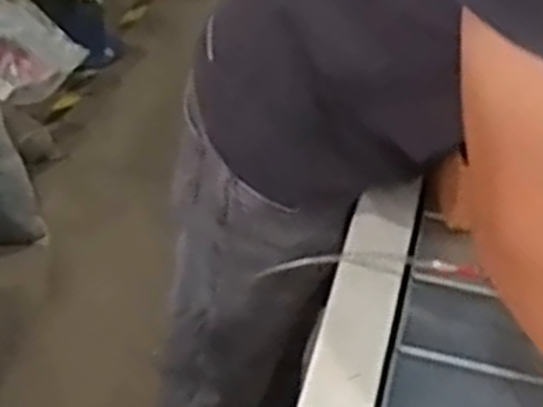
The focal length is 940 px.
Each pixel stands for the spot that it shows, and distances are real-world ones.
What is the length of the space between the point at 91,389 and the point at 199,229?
2.672 feet

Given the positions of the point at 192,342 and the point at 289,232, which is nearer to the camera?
the point at 289,232

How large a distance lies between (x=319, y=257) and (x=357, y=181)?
0.091m

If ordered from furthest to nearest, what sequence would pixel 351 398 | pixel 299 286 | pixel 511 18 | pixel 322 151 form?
pixel 299 286 → pixel 322 151 → pixel 351 398 → pixel 511 18

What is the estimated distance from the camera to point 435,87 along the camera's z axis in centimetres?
86.7

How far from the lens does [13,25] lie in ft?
7.429

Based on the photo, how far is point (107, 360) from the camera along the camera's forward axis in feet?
6.008

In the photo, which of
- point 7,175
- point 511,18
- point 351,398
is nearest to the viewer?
point 511,18

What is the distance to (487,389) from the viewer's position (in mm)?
860

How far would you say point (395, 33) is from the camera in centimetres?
79.1

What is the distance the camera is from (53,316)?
1.971 metres

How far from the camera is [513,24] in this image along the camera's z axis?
0.653 m

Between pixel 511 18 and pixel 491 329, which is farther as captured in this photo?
pixel 491 329

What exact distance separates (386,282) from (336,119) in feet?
0.571

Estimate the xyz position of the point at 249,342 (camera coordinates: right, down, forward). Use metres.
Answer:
(-0.026, 0.164, 1.106)

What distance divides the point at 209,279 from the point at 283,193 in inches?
7.04

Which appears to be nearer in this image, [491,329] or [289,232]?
[491,329]

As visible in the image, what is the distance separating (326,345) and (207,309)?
241 millimetres

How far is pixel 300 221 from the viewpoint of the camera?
3.276 feet

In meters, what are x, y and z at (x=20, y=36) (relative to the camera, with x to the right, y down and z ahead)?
(-0.616, -0.410, 2.276)

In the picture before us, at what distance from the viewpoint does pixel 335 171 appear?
97.6 centimetres

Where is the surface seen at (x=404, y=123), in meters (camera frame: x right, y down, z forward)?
(0.128, -0.077, 0.926)

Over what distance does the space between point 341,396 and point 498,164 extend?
26.6 centimetres
